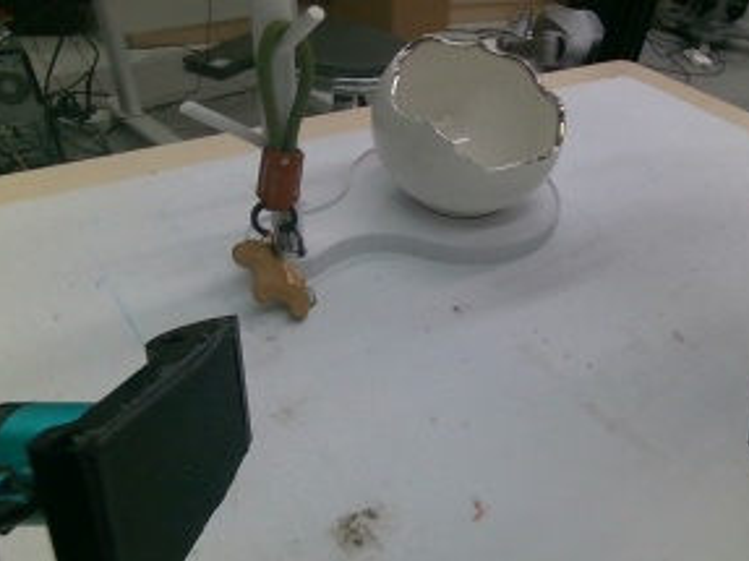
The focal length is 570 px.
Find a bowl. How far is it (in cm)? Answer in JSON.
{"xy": [468, 121], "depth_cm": 44.4}
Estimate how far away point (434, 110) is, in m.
0.43
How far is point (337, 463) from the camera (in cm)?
27.4
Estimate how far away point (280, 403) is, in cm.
29.6
